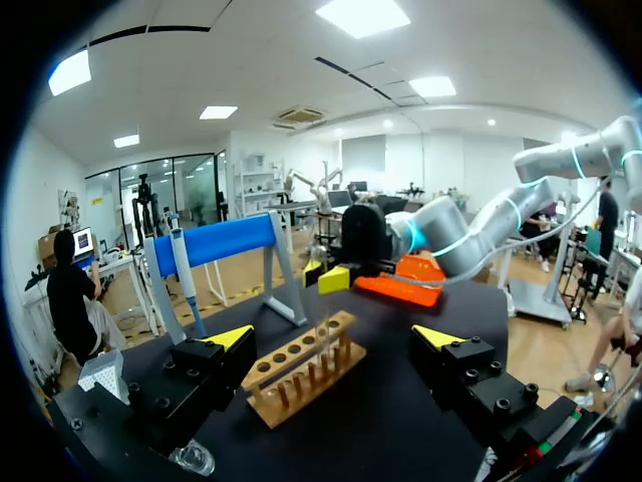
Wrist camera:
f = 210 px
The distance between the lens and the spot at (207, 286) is 91.2 in.
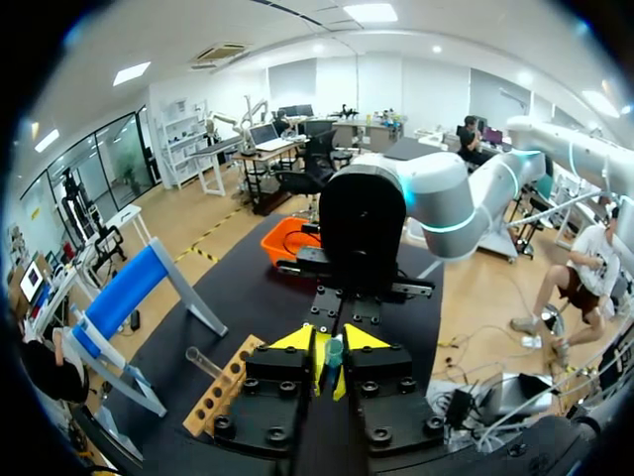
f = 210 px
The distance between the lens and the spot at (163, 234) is 86.5 in.
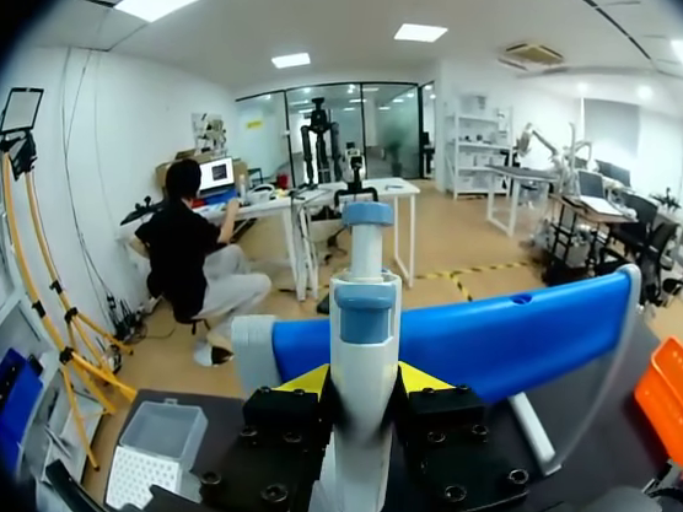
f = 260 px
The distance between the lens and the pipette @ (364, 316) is 3.3 in.
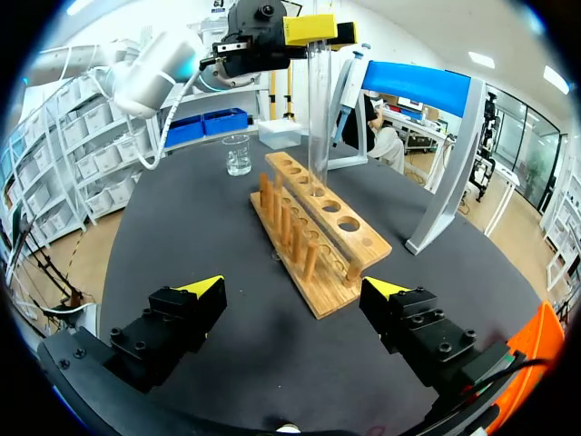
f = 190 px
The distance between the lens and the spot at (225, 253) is 9.9 in.
